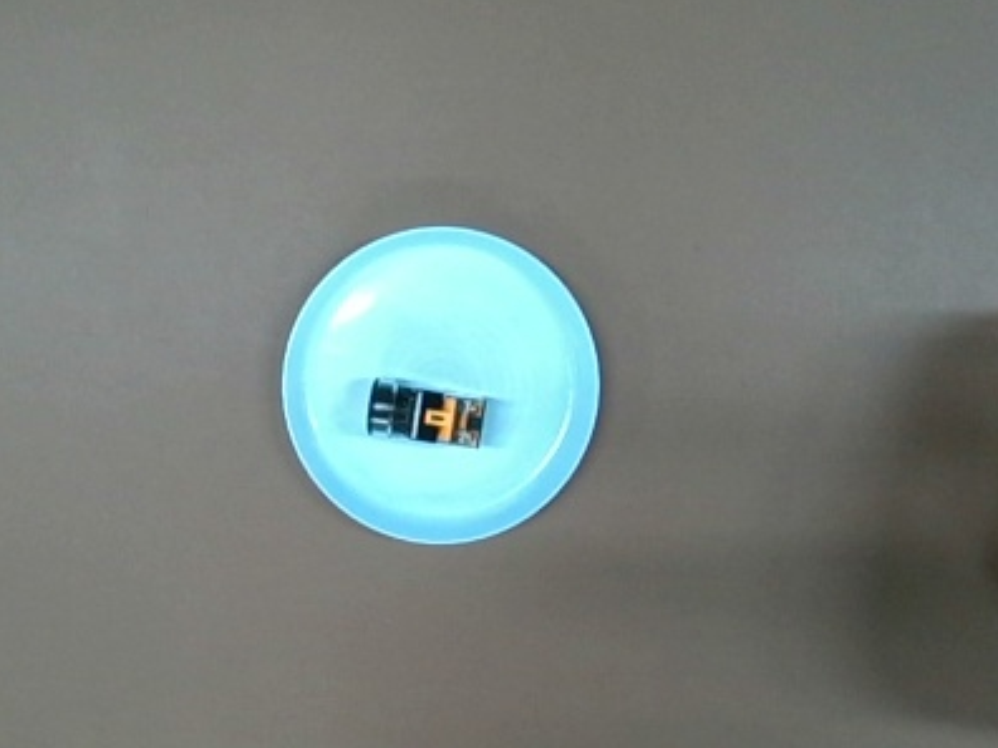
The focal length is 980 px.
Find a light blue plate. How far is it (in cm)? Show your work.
Position in the image: (454, 311)
Edge pixels: (283, 385), (598, 385)
Span in pixels = 598 - 283 = 315 px
Physical span: about 18.5 cm
Distance = focal length * physical span / span in pixels = 980 * 18.5 / 315 = 57.6 cm
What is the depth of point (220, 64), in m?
0.568
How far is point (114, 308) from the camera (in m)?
0.590
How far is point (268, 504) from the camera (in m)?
0.606
